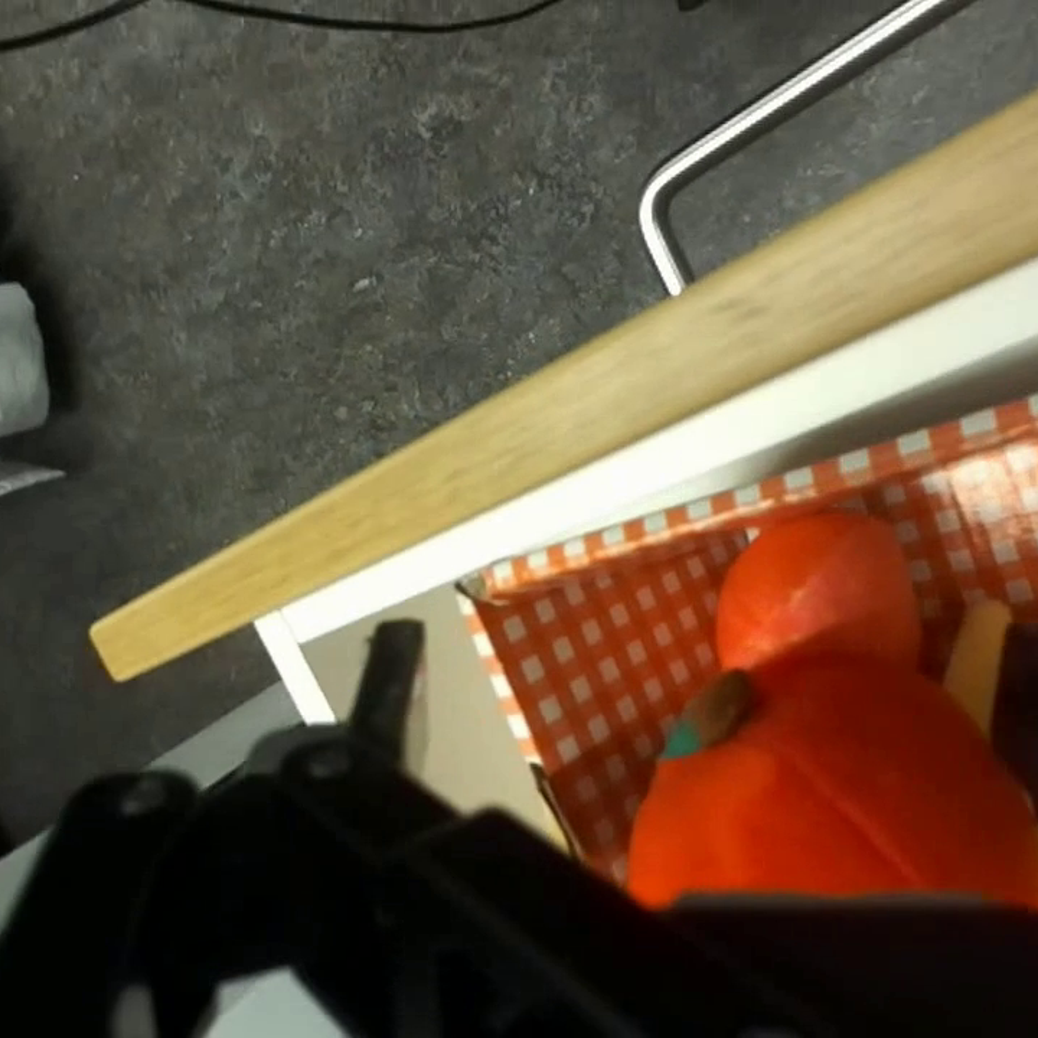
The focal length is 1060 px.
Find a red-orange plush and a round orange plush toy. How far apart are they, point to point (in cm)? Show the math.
Red-orange plush: at (815, 586), depth ≈ 23.8 cm
Round orange plush toy: at (834, 787), depth ≈ 18.4 cm
Gap across the image ≈ 3.4 cm
Depth gap = 23.8 - 18.4 = 5.4 cm
Total distance = sqrt(gap across the image^2 + depth gap^2) = sqrt(3.4^2 + 5.4^2) = 6.4 cm
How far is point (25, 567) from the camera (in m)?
2.080
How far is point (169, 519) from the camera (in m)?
1.771
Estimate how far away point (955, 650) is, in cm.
24.1
